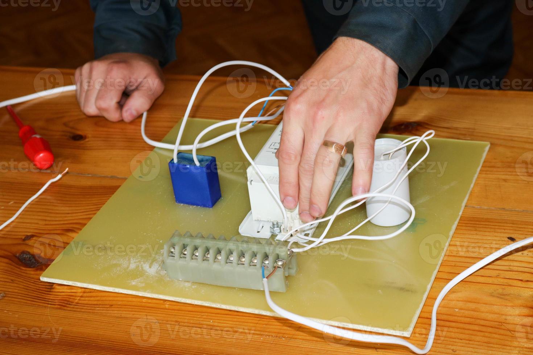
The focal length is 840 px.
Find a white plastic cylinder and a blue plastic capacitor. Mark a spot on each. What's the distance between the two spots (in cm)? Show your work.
White plastic cylinder: at (382, 178), depth ≈ 75.6 cm
Blue plastic capacitor: at (195, 180), depth ≈ 80.7 cm
Difference in the image plane ≈ 17.4 cm
Depth difference = 80.7 - 75.6 = 5.1 cm
Total distance = √(difference in the image plane² + depth difference²) = √(17.4² + 5.1²) = 18.1 cm
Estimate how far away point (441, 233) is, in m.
0.753
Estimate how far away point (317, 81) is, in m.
0.772
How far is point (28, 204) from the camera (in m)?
0.856
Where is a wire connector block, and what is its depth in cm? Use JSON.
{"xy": [228, 261], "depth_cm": 71.7}
